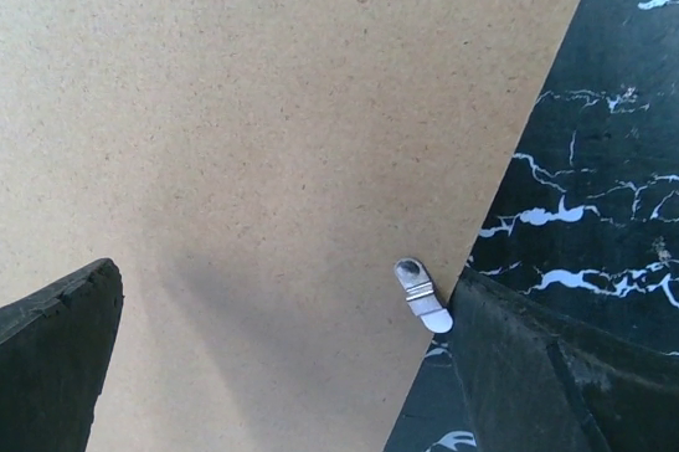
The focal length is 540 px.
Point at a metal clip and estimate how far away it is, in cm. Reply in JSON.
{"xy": [409, 268], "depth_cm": 13.1}
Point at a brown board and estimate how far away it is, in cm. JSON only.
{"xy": [204, 92], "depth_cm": 13.3}
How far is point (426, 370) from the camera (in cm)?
31.5
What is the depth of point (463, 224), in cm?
12.5
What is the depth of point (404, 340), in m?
0.139
